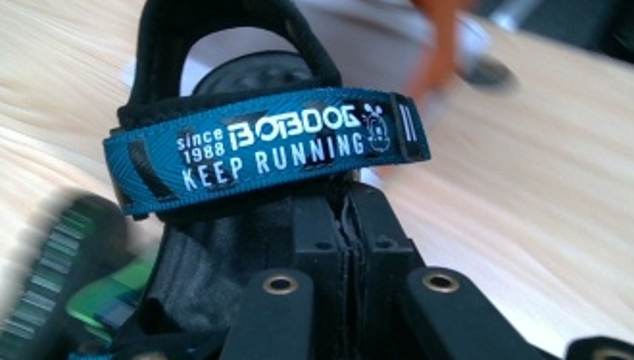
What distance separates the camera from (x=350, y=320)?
0.082 meters

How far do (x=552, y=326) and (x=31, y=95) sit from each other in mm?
435

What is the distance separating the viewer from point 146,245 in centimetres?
26.5

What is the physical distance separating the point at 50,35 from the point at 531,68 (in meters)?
0.472

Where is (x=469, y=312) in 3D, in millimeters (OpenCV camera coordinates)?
(23, 20, 65)

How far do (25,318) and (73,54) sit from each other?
317 mm

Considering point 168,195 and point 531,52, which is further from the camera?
point 531,52

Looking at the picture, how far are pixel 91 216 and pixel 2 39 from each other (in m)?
0.337

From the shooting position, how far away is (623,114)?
13.91 inches

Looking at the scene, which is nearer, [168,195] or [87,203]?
[168,195]

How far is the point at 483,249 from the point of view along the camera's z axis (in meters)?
0.270

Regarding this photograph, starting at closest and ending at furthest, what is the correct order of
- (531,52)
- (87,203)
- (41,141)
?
1. (87,203)
2. (41,141)
3. (531,52)

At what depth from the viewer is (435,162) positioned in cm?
31.5

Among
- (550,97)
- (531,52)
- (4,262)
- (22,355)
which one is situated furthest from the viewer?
(531,52)

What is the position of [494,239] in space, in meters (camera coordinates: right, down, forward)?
(0.115, 0.039, 0.275)

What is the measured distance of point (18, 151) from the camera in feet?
1.041

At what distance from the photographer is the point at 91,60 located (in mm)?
389

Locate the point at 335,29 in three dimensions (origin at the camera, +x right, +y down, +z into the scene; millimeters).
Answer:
(17, -146, 409)

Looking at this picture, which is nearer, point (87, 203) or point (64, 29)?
point (87, 203)

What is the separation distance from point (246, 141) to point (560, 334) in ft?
0.747

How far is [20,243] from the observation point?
10.46 inches

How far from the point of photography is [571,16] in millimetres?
1765

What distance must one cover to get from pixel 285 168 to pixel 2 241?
266mm
